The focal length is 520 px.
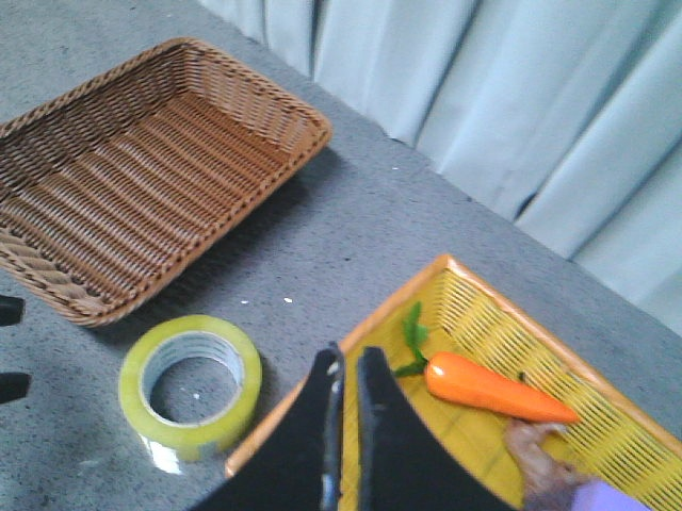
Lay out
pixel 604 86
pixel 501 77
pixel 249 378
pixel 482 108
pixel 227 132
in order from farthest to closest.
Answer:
pixel 227 132 → pixel 482 108 → pixel 501 77 → pixel 604 86 → pixel 249 378

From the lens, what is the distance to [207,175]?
58.6 cm

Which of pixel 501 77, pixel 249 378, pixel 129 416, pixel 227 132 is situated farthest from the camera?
pixel 227 132

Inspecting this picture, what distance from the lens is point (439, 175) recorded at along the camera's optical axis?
26.49 inches

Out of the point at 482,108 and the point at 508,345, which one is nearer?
the point at 508,345

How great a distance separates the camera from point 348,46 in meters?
0.644

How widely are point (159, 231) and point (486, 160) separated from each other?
36.3 centimetres

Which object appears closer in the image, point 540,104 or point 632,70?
point 632,70

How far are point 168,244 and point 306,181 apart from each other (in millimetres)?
182

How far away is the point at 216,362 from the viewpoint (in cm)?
48.2

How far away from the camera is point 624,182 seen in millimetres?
523

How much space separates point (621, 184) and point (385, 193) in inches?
10.00

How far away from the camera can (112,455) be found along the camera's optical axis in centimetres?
42.1

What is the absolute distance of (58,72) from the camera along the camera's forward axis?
25.97 inches

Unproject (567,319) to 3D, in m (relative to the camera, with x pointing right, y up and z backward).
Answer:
(0.244, -0.083, -0.577)

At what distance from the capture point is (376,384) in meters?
0.093

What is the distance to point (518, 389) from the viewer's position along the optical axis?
46.4 centimetres

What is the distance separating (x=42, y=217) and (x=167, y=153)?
146 mm

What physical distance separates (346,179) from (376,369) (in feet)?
1.810

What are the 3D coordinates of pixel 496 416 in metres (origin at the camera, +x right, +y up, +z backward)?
(0.140, -0.160, -0.486)

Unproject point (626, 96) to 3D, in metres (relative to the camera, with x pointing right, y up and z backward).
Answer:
(0.246, 0.130, -0.460)

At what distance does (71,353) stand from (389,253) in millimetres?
326
